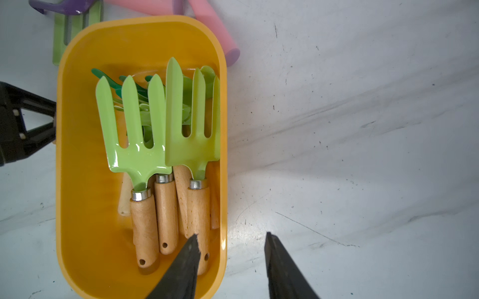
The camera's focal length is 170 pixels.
(1) Please estimate how far the green fork at (192, 151) lies ahead of the gripper tips along its pointing axis.
Options: 15.7cm | 29.8cm | 8.3cm
Solution: 8.3cm
(2) What vertical jog, in the gripper's frame, puts the fingertips in line with the pink handle at (205, 14)?
Options: up 13.2cm | down 13.2cm
Solution: up 13.2cm
(3) How much does the wrist need to advance for the fingertips to be even with the pink handle at (205, 14)?
Options: 5.9cm | 17.6cm | 10.2cm | 3.4cm
Solution: 17.6cm
(4) Left or right: which way must the jaws travel to line up with the green fork at (192, 151)?
Options: right | left
Solution: left
(5) Should the hand be moved left or right to match up with the pink handle at (205, 14)?
Options: right | left
Solution: left
